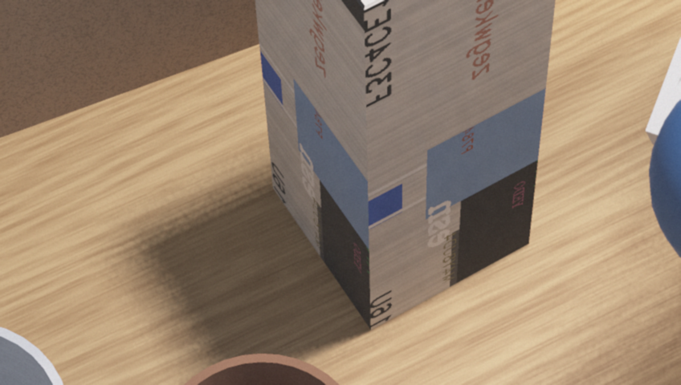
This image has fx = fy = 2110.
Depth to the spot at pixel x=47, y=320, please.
Roughly 77.9 cm.

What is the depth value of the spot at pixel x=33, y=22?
Roughly 77.1 cm.

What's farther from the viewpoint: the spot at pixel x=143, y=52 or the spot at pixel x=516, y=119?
The spot at pixel x=143, y=52.

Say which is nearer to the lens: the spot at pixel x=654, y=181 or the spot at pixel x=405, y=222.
The spot at pixel x=654, y=181.

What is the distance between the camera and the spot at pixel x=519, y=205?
Roughly 76.0 cm.

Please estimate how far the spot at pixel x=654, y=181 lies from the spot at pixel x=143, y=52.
Roughly 45.3 cm.

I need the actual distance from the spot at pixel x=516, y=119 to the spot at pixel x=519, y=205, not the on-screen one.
Roughly 6.0 cm.

